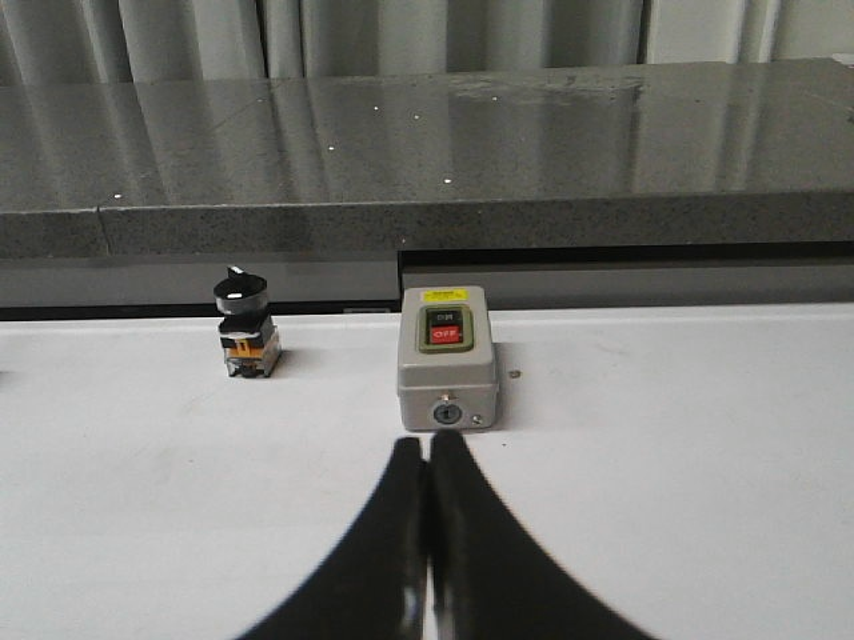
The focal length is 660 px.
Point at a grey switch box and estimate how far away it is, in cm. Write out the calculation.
Pixel: (446, 352)
Endpoints: (398, 360), (494, 355)
Apparent size = sqrt((494 - 398)^2 + (360 - 355)^2) = 96 px
Physical size ≈ 5.6 cm
Depth = focal length * physical size / apparent size = 660 * 5.6 / 96 = 38.5 cm
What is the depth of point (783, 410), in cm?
40.4
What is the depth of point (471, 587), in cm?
6.9
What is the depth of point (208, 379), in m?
0.461
